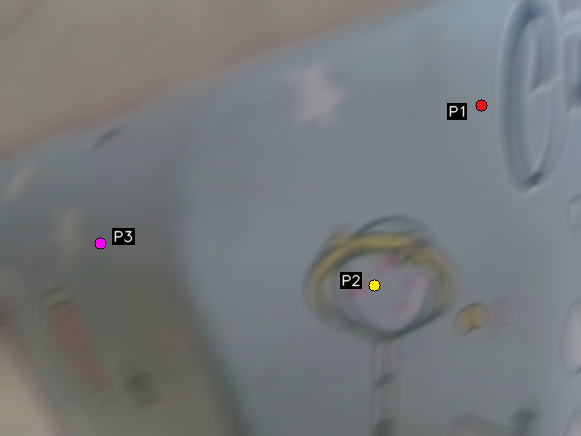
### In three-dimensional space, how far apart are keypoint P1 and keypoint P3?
0.047m.

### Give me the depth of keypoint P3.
0.063m.

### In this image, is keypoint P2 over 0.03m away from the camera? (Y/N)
Y.

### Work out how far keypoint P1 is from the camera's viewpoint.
0.077m.

